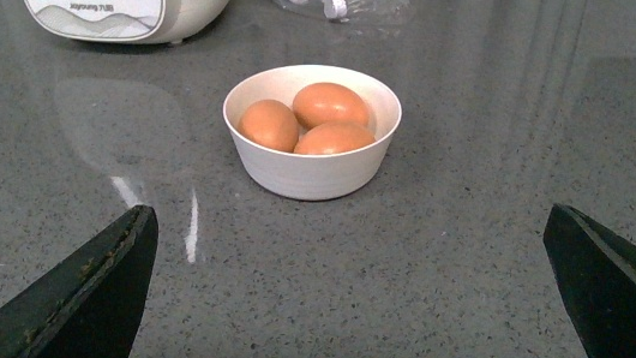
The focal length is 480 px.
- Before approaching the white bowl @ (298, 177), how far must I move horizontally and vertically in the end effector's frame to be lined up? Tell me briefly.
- Move 12 millimetres to the left and 107 millimetres down.
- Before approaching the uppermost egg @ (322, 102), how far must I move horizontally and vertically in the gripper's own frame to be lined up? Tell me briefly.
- You'd move 5 millimetres to the right and 96 millimetres down.
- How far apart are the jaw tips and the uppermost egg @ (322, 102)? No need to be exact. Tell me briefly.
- Approximately 243 millimetres.
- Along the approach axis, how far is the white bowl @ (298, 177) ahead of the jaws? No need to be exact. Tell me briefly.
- Close to 152 millimetres.
